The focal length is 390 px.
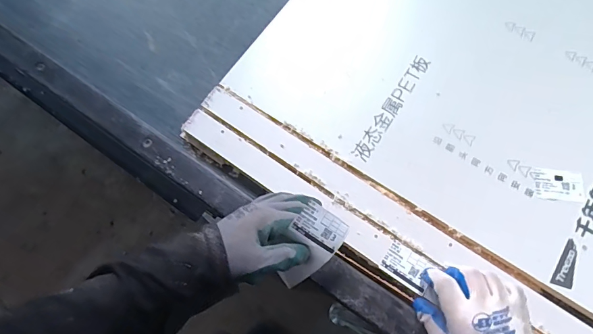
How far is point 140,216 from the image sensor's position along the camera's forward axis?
142.2cm

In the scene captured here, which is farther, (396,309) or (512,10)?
(512,10)

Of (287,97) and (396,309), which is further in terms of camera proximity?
(287,97)

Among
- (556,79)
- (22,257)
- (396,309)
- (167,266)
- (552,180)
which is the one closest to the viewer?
(167,266)

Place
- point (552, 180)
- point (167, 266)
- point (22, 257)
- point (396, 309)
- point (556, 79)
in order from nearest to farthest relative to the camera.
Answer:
point (167, 266) < point (396, 309) < point (552, 180) < point (556, 79) < point (22, 257)

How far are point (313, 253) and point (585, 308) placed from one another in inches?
12.86

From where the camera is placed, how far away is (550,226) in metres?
0.480

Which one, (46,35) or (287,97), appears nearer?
(287,97)

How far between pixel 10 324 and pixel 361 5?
0.574 metres

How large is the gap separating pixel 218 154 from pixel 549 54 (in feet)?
1.633

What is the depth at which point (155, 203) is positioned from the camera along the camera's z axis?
1.431m

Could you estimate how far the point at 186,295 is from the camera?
37.6cm

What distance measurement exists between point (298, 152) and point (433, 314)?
249mm

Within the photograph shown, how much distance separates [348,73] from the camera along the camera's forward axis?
21.73 inches

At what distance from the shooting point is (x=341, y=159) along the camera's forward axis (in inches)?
20.07

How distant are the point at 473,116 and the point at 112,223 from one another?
4.247 feet

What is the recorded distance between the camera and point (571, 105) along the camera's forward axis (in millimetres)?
536

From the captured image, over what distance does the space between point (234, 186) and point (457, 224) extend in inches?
11.25

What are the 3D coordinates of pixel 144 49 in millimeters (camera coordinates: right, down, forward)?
(-233, -181, 596)

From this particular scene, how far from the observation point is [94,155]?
149.5 centimetres

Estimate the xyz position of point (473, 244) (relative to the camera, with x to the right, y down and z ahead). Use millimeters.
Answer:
(217, 95, 475)

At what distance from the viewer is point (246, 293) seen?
1281mm

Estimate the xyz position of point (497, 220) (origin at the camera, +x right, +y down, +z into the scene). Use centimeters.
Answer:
(25.2, 6.7, 48.7)
